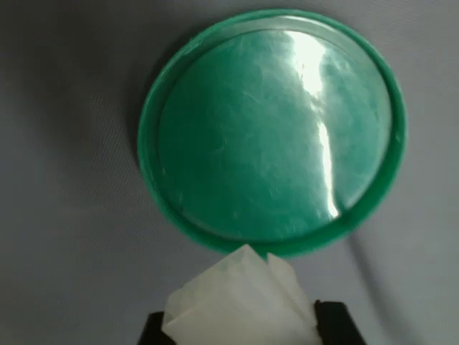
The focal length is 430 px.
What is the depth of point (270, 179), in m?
0.151
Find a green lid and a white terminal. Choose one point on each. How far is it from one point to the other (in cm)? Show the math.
Green lid: pixel (272, 129), depth ≈ 14.4 cm
White terminal: pixel (240, 301), depth ≈ 8.9 cm
Offset in the image plane ≈ 4.2 cm
Depth offset = 14.4 − 8.9 = 5.5 cm
Straight-line distance = √(offset in the image plane² + depth offset²) = √(4.2² + 5.5²) = 6.9 cm
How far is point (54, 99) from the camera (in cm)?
14.1
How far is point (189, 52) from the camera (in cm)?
13.3
